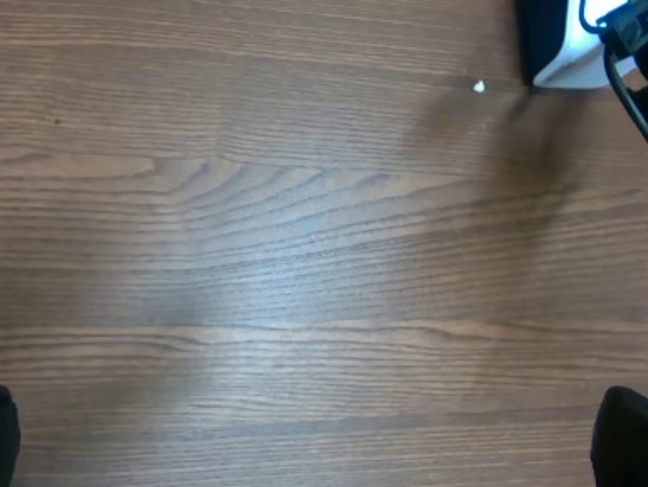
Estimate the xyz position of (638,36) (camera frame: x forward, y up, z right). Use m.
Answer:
(0.319, 0.120, 0.182)

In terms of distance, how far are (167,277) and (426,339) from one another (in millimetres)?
209

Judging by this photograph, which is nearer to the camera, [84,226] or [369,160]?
[84,226]

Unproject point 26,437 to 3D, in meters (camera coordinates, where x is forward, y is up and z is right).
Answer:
(0.358, -0.129, -0.199)

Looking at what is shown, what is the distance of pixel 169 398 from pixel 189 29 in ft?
0.919

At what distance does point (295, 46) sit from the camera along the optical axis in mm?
443

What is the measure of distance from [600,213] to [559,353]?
134mm

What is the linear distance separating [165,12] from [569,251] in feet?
1.304

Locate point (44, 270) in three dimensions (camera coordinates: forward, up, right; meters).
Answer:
(0.372, -0.019, -0.195)

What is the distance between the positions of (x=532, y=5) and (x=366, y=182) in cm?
22.6

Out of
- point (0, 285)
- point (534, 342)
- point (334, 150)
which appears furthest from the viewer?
point (534, 342)

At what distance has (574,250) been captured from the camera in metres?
0.496

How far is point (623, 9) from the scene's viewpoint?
0.321 m

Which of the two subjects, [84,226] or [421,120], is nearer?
[84,226]

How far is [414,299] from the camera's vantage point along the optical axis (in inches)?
17.62

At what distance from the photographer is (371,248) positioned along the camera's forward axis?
1.450 feet

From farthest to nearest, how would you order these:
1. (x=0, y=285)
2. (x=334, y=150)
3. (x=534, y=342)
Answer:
(x=534, y=342)
(x=334, y=150)
(x=0, y=285)

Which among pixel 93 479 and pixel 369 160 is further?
pixel 369 160

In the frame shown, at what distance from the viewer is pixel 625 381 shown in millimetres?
496

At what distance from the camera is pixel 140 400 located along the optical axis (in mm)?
381

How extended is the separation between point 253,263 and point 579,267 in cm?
29.2

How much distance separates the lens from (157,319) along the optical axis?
0.390 metres

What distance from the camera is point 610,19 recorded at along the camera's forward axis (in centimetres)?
32.5
